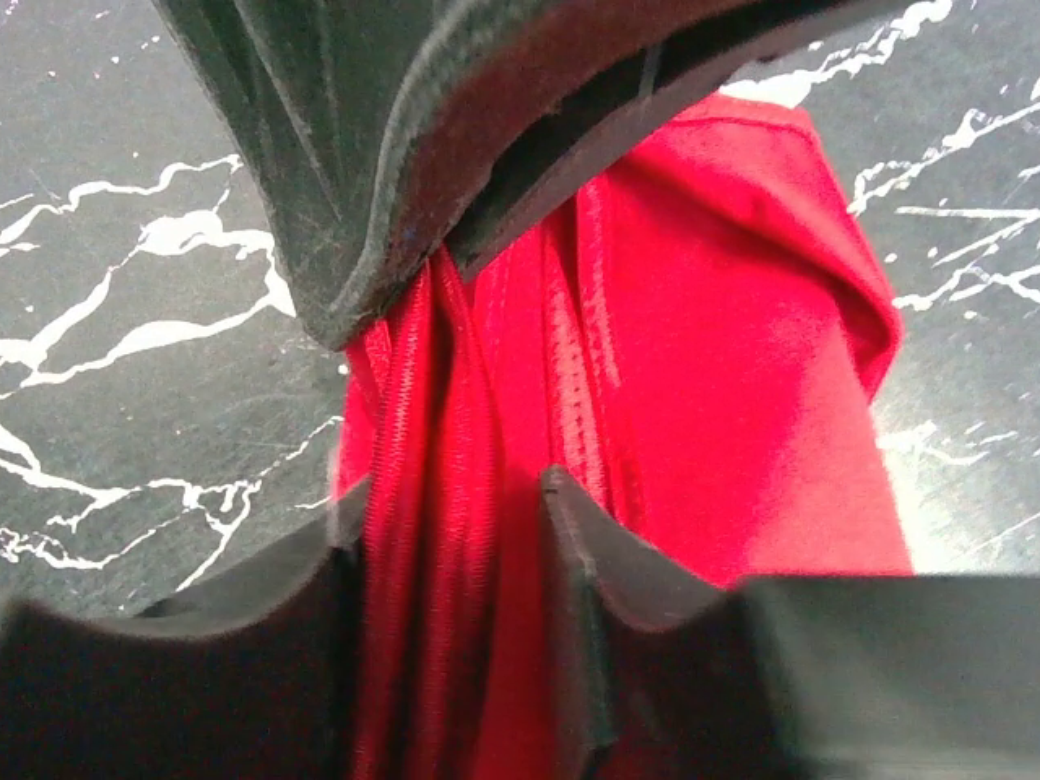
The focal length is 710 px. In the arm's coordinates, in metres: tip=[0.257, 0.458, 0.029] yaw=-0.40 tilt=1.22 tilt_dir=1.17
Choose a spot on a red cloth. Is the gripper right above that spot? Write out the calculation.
Red cloth: at (657, 353)
Spot straight below the gripper: (466, 480)
Gap right in the picture ≈ 0.044 m
Gap up in the picture ≈ 0.030 m
Picture right, in the arm's axes = (cos(yaw), sin(yaw)) = (cos(-0.40), sin(-0.40)) = (0.921, -0.389)
Picture up, in the arm's axes = (-sin(yaw), cos(yaw)) = (0.389, 0.921)
Move = gap right · picture right + gap up · picture up = 0.044 · (0.921, -0.389) + 0.030 · (0.389, 0.921) = (0.052, 0.011) m
Target = tip + move = (0.257, 0.458) + (0.052, 0.011) = (0.309, 0.469) m
Length of the move = √(0.052² + 0.011²) = 0.053 m
Lined up (within 0.02 m)? 0.053 ≥ 0.02, so no
